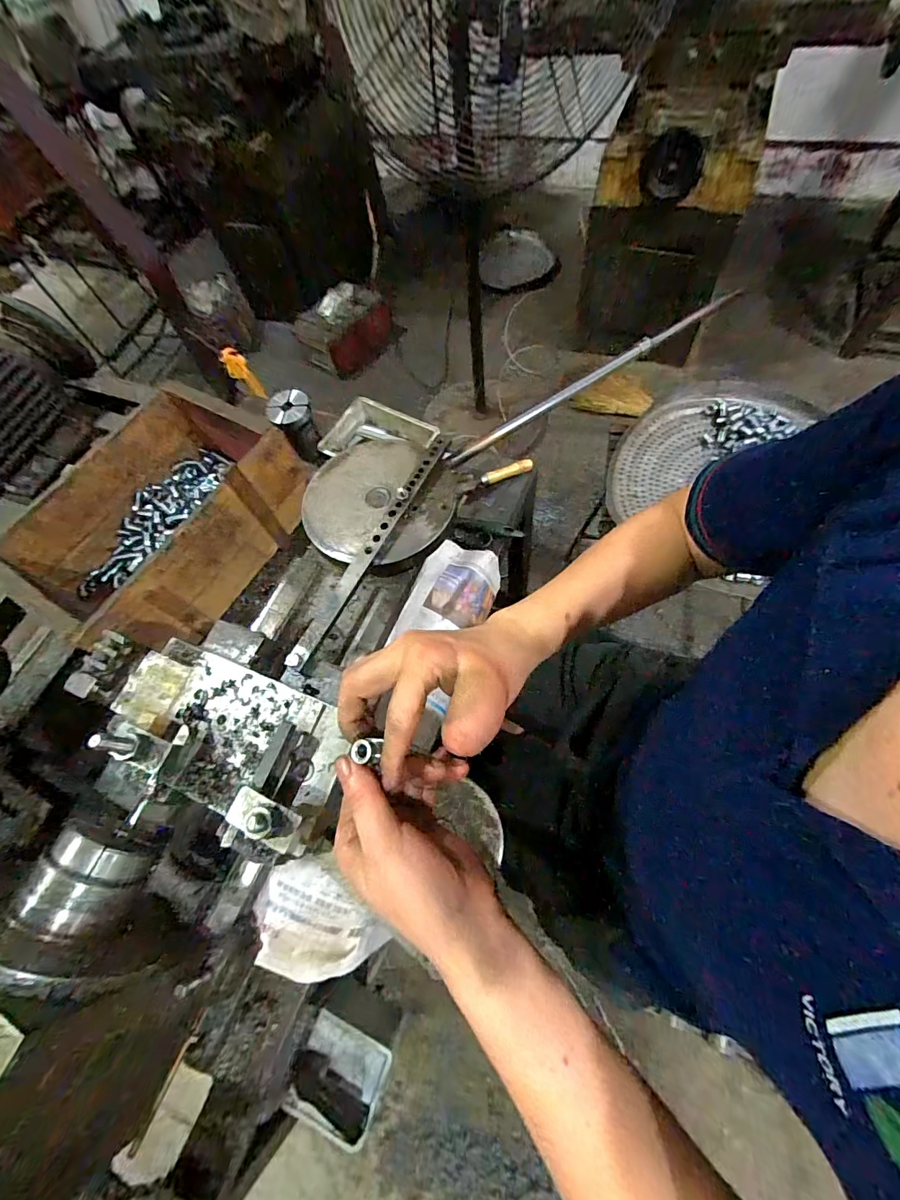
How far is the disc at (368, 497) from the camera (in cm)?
55.1
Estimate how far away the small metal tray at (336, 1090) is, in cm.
47.6
